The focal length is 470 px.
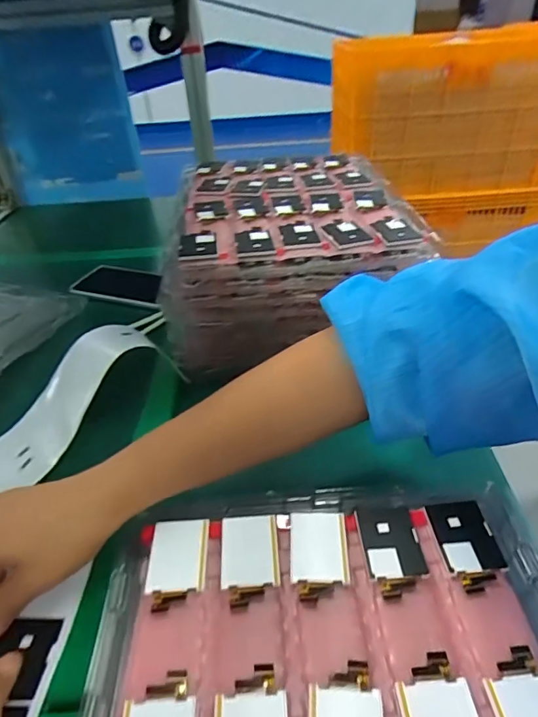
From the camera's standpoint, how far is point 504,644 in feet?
0.802

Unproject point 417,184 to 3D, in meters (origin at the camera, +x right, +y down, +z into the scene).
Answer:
(0.416, -0.488, 1.313)

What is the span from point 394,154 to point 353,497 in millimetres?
1146

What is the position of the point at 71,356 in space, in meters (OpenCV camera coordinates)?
(-0.196, -0.002, 0.466)

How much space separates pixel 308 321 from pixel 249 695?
31.0cm

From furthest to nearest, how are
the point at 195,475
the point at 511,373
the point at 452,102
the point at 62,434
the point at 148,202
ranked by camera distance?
the point at 452,102 → the point at 148,202 → the point at 62,434 → the point at 195,475 → the point at 511,373

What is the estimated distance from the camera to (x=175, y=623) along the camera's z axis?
26.3cm

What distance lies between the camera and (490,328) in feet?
0.804

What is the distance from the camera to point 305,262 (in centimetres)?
42.1

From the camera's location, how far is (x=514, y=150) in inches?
47.00

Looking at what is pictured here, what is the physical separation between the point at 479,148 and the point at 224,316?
3.544 feet

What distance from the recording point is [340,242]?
42.7 centimetres

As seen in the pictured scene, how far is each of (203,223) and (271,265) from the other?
0.108 m

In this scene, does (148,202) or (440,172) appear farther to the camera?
(440,172)

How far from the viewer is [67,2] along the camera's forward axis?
74.9 centimetres

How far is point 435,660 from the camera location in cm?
23.9

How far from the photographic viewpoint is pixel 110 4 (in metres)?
0.746

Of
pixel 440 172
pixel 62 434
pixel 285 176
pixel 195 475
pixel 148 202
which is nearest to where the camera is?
pixel 195 475

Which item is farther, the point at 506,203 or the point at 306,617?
the point at 506,203

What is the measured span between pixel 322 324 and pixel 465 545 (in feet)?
0.787

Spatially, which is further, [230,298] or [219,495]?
[230,298]

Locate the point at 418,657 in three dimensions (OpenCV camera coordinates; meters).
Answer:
(0.079, 0.157, 0.247)

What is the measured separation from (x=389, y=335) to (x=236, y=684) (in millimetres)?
206
